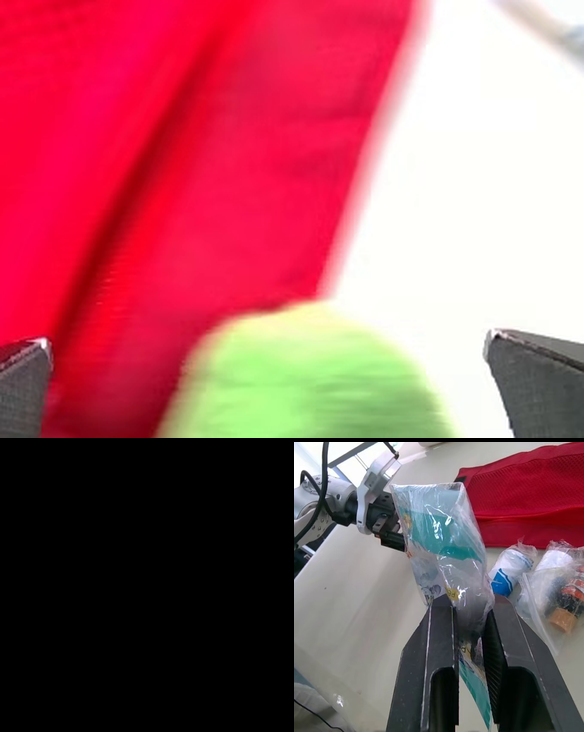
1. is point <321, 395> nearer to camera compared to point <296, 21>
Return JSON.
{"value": true}
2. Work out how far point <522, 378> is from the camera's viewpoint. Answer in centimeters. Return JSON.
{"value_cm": 9.9}
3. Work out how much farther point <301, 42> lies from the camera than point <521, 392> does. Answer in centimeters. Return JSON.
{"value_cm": 6.4}
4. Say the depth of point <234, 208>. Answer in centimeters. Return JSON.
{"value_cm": 14.0}
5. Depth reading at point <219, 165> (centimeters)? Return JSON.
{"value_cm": 14.2}
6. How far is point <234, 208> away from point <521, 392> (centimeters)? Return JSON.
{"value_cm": 6.6}
